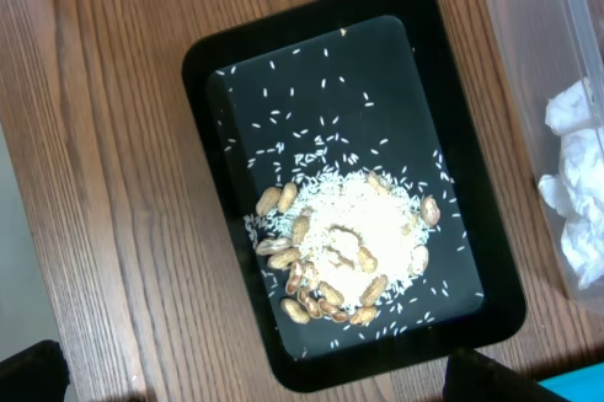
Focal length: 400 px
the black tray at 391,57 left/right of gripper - right
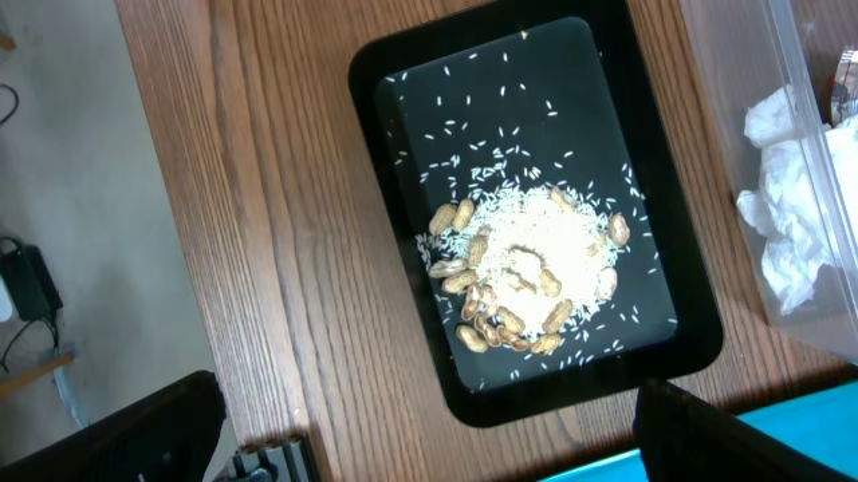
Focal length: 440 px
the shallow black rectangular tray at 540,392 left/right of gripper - right
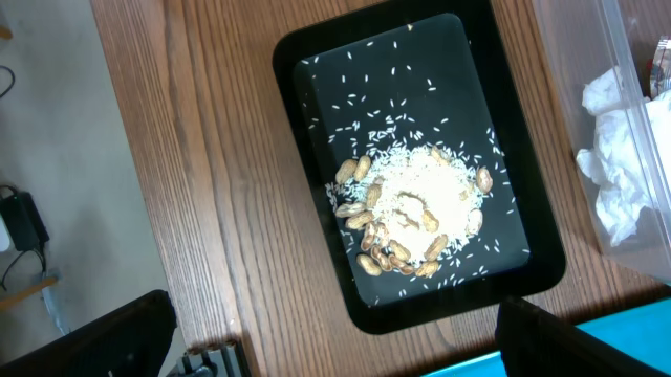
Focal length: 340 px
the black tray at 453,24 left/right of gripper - right
